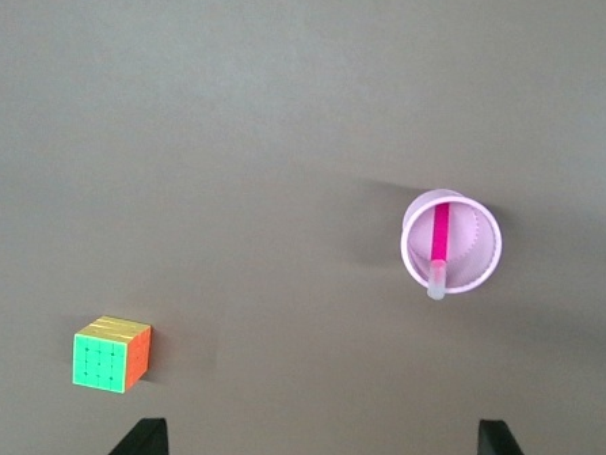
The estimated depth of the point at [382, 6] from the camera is 53.4 centimetres.
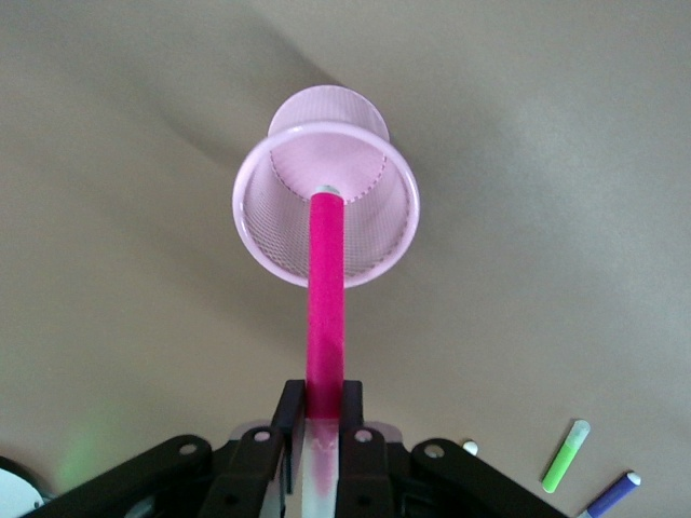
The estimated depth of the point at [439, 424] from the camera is 45.7 centimetres.
